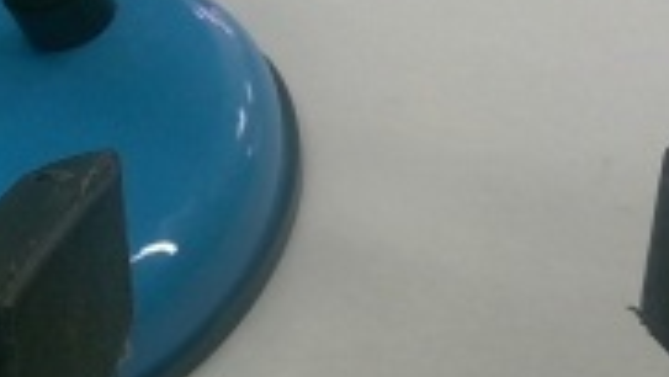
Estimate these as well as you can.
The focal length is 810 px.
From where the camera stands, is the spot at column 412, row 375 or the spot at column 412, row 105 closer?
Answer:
the spot at column 412, row 375
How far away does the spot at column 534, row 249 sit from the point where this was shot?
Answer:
172 millimeters
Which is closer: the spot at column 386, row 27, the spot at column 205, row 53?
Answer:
the spot at column 205, row 53
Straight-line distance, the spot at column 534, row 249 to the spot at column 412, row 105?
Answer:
53 millimeters
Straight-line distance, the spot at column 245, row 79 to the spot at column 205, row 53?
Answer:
13 millimeters
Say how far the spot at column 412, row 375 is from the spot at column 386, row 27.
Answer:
107 millimeters
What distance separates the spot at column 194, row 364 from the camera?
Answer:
164 millimeters
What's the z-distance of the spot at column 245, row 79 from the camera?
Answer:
187 millimeters
